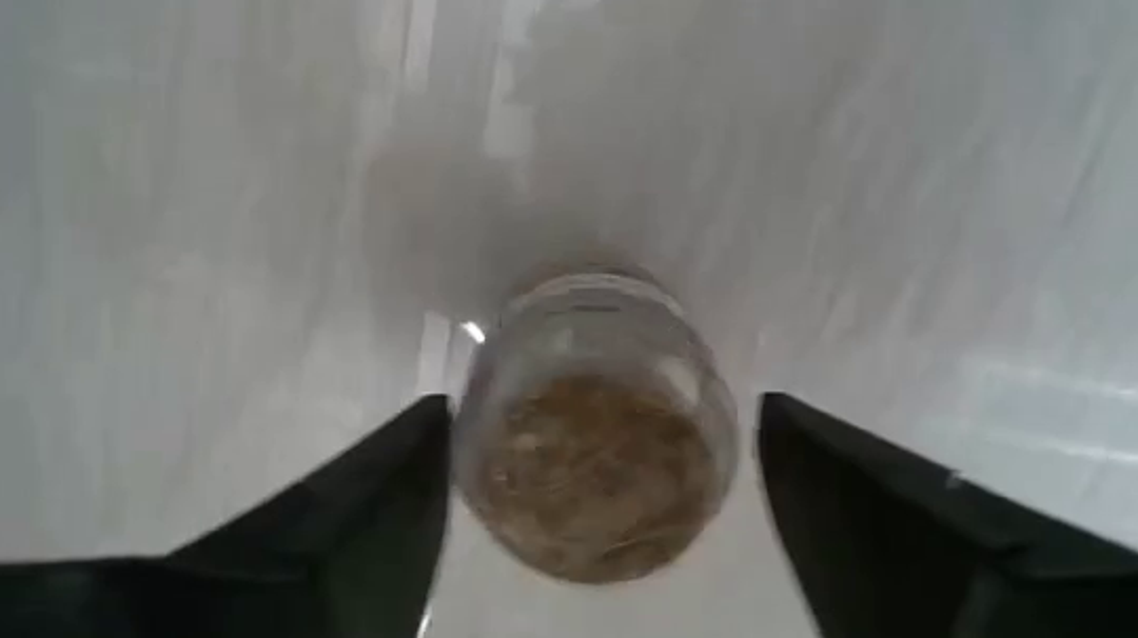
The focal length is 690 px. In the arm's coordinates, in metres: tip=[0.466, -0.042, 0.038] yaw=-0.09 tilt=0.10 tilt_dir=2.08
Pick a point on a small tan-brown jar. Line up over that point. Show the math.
Small tan-brown jar: at (597, 426)
Going straight down, the gripper lands at: (612, 421)
Gap right in the picture ~ -0.004 m
Gap up in the picture ~ 0.006 m
Picture right, in the arm's axes = (cos(yaw), sin(yaw)) = (cos(-0.09), sin(-0.09)) = (0.996, -0.090)
Picture up, in the arm's axes = (-sin(yaw), cos(yaw)) = (0.090, 0.996)
Move = gap right * picture right + gap up * picture up = -0.004 * (0.996, -0.090) + 0.006 * (0.090, 0.996) = (-0.003, 0.006) m
New position = tip + move = (0.466, -0.042) + (-0.003, 0.006) = (0.463, -0.036) m
Length of the move = sqrt((-0.003)**2 + 0.006**2) = 0.007 m
Lined up already (within 0.02 m)? 0.007 < 0.02, so yes
